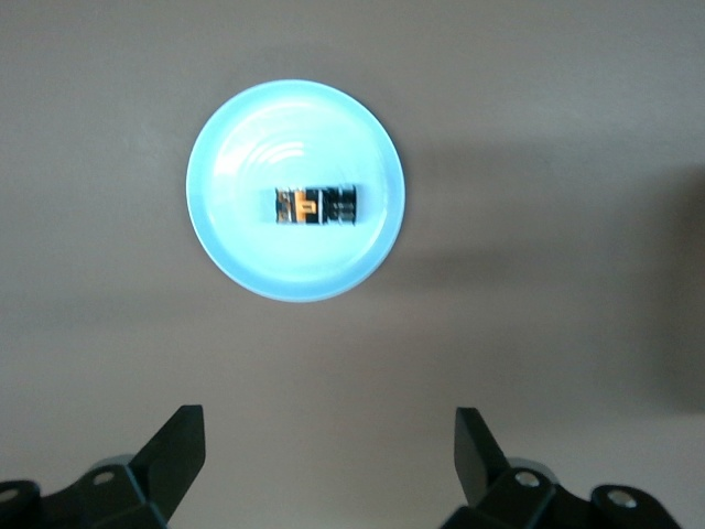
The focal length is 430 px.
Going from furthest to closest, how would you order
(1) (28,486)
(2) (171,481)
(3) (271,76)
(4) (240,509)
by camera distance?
(4) (240,509) → (3) (271,76) → (2) (171,481) → (1) (28,486)

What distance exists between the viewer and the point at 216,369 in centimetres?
42.1

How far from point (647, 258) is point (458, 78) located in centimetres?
24.2

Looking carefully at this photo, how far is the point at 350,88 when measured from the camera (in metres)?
0.358

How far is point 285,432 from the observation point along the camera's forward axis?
1.439ft

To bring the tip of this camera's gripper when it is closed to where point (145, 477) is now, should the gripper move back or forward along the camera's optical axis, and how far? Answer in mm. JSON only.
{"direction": "back", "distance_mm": 52}

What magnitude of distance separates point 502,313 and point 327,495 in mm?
269

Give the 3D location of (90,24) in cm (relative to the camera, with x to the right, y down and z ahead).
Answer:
(-21.5, -19.8, 34.4)

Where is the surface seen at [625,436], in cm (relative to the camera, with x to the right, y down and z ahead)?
(28.3, 17.6, 44.4)

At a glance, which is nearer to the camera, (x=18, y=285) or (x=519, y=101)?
(x=519, y=101)

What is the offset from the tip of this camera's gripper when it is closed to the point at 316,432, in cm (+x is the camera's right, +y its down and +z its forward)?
(-3.0, 10.6, 27.5)

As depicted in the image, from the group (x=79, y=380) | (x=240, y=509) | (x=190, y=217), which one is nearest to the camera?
(x=190, y=217)

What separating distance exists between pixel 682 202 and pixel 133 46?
0.495 m

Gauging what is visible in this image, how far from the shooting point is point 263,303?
404 mm

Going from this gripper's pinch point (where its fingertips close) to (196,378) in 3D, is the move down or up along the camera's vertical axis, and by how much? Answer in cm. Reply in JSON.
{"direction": "down", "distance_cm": 4.6}

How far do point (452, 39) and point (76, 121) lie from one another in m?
0.325

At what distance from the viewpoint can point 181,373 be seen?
0.421 meters

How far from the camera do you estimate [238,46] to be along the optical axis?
349mm

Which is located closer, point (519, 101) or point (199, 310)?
point (519, 101)

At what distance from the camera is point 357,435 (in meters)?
0.441

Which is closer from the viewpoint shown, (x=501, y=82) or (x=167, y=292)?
(x=501, y=82)

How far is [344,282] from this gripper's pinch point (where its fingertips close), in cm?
22.8

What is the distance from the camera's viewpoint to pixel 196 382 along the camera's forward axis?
0.424 m

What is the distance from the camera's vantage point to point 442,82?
357 millimetres

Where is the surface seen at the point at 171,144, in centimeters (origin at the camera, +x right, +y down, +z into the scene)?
(-16.0, -10.8, 36.8)

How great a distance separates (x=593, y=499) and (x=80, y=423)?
48.8cm

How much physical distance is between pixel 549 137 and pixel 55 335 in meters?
0.494
